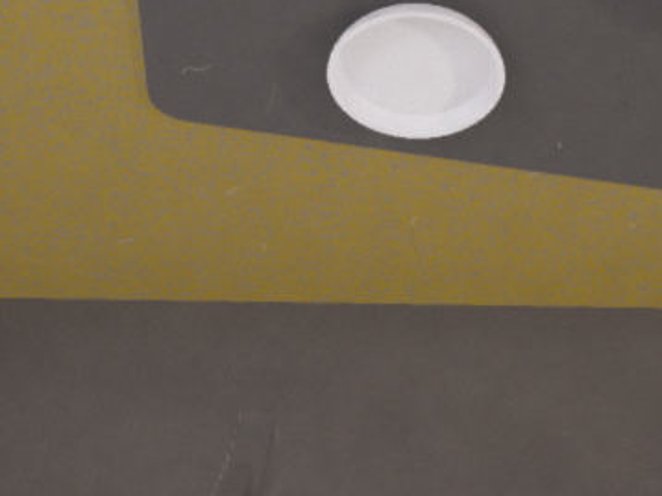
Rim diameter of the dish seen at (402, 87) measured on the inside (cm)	5.7 cm
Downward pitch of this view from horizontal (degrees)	32°
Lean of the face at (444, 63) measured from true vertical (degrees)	90°
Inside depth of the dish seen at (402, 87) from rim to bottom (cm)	0.7 cm
